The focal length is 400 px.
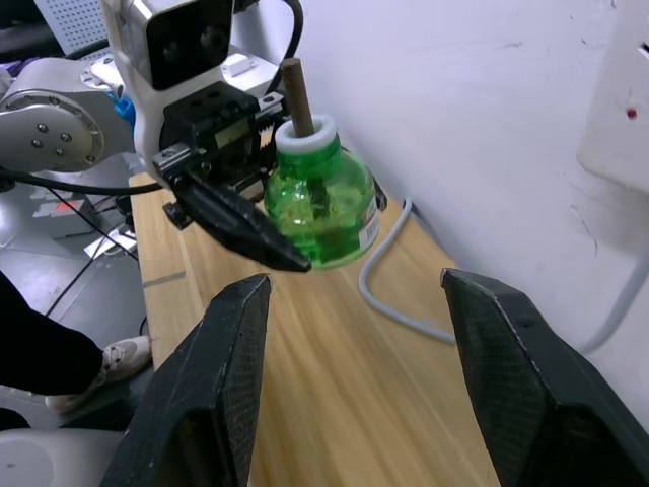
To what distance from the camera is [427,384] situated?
315 millimetres

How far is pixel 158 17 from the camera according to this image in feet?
0.475

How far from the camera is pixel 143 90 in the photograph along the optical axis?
17.6 cm

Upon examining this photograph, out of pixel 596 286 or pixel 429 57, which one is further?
pixel 429 57

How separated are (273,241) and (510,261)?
28.2 cm

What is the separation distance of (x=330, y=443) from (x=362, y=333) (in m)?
0.096

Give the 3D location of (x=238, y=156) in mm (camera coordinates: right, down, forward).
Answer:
(-44, -44, 202)

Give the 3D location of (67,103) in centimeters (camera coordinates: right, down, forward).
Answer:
(-14.3, -7.7, 21.8)

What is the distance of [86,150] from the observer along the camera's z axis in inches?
9.37

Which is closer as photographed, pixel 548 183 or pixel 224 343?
pixel 224 343

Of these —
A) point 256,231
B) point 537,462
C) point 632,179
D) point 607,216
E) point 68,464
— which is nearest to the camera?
point 537,462

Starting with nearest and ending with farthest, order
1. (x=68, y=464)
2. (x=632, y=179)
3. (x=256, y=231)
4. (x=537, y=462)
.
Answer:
1. (x=537, y=462)
2. (x=256, y=231)
3. (x=632, y=179)
4. (x=68, y=464)

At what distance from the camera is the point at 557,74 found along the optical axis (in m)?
0.247

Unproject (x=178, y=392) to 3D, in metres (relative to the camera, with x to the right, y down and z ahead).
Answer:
(-0.022, 0.022, 0.060)

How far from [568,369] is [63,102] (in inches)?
10.24

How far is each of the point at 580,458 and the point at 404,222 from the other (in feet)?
1.311

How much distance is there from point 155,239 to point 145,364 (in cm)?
76.2

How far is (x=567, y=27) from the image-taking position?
0.229 meters

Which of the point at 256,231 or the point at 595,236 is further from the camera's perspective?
the point at 595,236

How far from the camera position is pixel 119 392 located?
1.031 m

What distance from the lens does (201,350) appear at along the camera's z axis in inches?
2.64

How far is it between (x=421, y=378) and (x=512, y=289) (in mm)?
260

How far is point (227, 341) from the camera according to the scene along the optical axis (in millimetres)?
68
